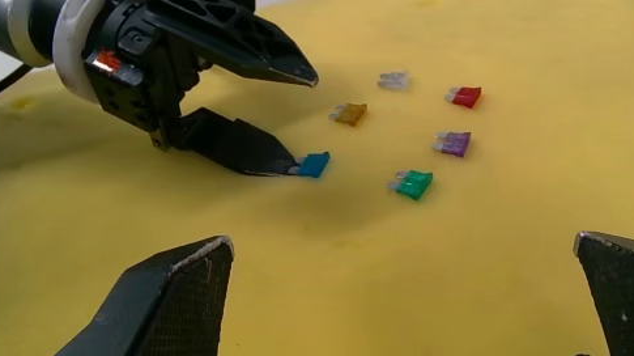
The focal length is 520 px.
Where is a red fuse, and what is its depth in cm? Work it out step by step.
Position in the image: (466, 97)
Opposite edges: (446, 97), (479, 97)
Size in pixels = 479 − 446 = 33 px
True size ≈ 2.0 cm
Distance from the camera = focal length × true size ÷ size in pixels = 520 × 2.0 ÷ 33 = 31.5 cm
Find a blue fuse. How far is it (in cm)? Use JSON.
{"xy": [314, 164], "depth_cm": 28.0}
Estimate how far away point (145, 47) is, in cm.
23.2
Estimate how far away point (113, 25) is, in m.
0.239
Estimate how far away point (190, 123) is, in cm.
29.9
